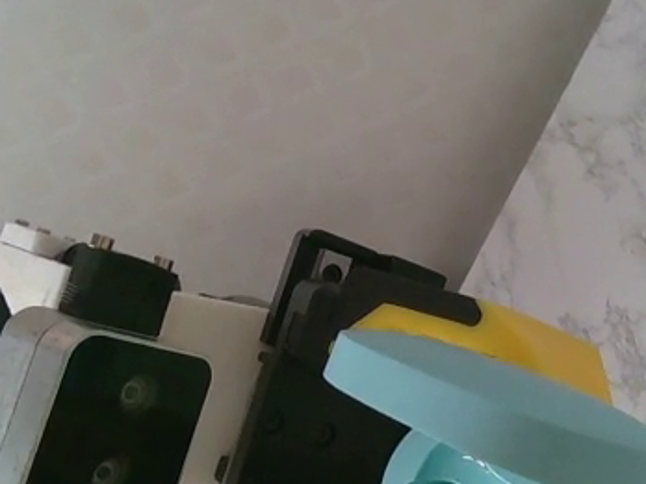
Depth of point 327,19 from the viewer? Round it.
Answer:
Roughly 68 cm.
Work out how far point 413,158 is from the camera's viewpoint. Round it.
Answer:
75 cm.
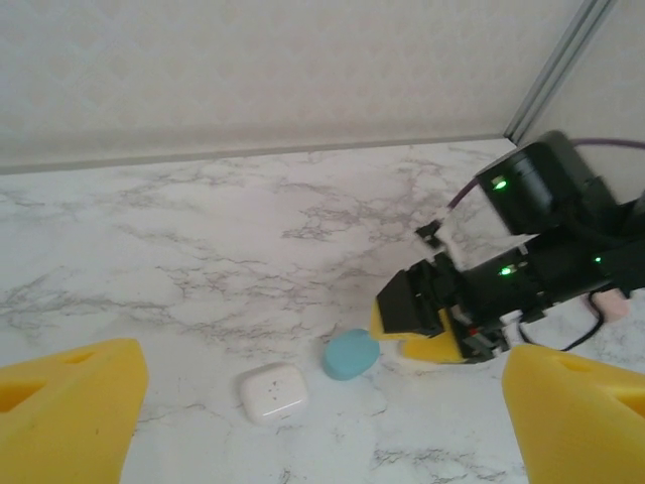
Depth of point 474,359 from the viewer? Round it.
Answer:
Roughly 37 cm.
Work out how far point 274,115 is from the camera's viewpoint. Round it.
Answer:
61 cm.
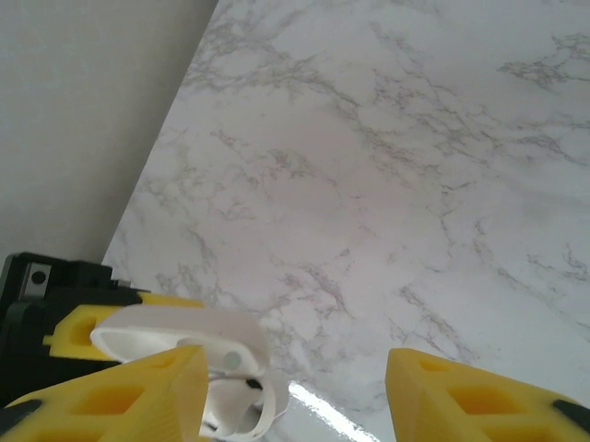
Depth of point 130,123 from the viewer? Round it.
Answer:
Roughly 72 cm.
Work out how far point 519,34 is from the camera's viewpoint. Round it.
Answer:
40 cm.
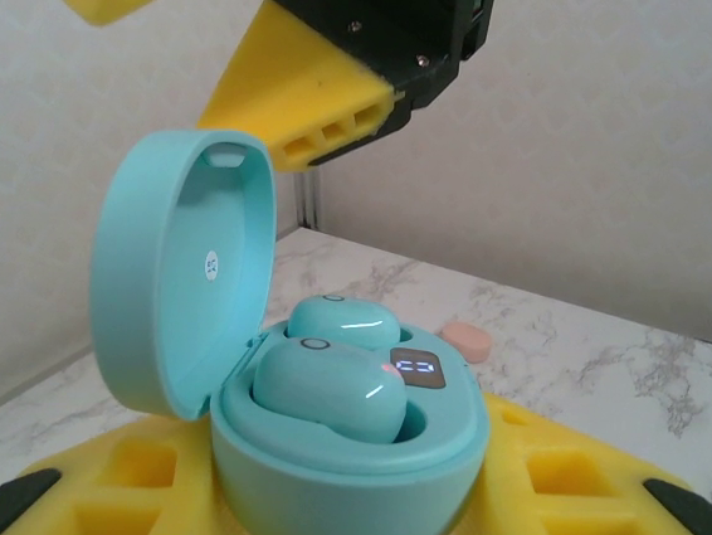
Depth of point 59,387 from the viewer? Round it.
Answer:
Roughly 54 cm.
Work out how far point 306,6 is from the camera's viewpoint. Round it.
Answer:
16 cm.
